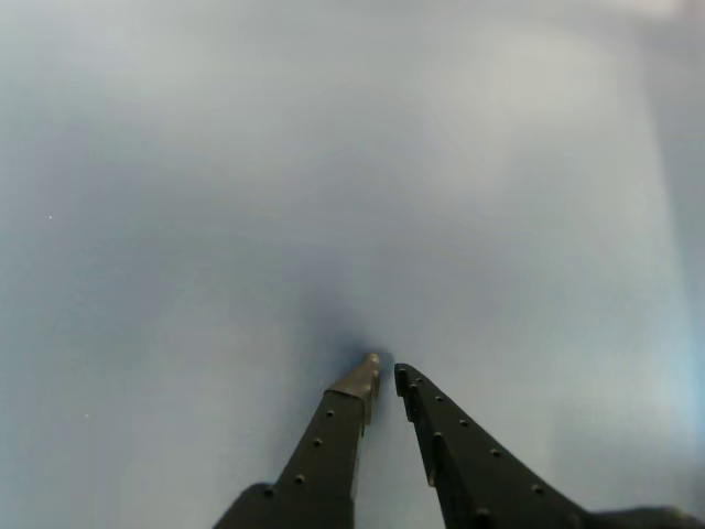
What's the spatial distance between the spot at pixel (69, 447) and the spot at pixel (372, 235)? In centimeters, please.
17.6

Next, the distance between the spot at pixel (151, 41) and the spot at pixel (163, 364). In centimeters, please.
17.0

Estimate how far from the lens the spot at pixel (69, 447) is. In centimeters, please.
12.3

